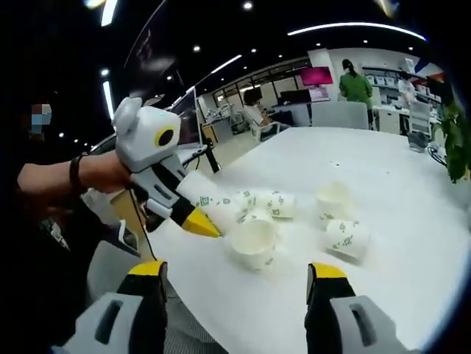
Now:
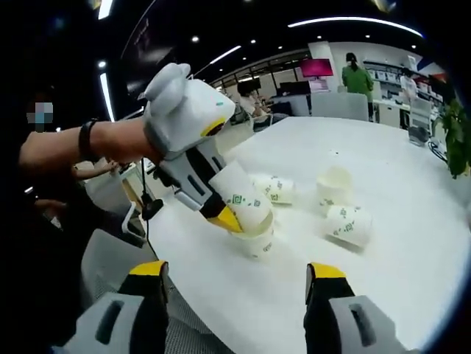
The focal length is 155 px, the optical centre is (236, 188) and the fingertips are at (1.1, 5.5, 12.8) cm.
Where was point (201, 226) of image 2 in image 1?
[197, 238]
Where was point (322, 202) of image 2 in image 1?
[322, 216]
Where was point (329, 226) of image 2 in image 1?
[328, 240]
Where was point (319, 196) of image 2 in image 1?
[319, 211]
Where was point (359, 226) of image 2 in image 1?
[358, 240]
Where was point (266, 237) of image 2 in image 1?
[267, 251]
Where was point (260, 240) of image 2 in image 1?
[261, 255]
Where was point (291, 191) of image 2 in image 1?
[292, 205]
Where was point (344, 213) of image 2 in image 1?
[343, 228]
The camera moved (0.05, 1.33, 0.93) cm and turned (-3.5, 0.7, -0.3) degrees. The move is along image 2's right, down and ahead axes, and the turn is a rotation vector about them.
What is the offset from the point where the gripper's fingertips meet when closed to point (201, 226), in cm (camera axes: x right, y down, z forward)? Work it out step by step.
Match in image 1: (197, 238)
Lens distortion: small
With the camera's turn undone = (197, 238) rotated by (3.5, -0.7, 0.3) degrees = (195, 228)
Disparity in x = 195 − 201 = -6 px, too small to triangulate
Depth ≈ 37.1 cm
Right of the camera ≈ -8.7 cm
Down from the camera ≈ 9.4 cm
Offset = (right, down, depth) − fingertips = (-8.7, 9.4, 37.1) − (1.1, 5.5, 12.8) = (-9.8, 3.9, 24.3) cm
Between the fingers? no
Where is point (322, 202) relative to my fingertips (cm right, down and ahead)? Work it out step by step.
Match in image 1: (322, 216)
Lens distortion: too large to triangulate
Depth ≈ 26.7 cm
Right of the camera ≈ 16.8 cm
Down from the camera ≈ 2.6 cm
Offset = (right, down, depth) − fingertips = (16.8, 2.6, 26.7) − (1.1, 5.5, 12.8) = (15.7, -2.9, 13.9) cm
Between the fingers? no
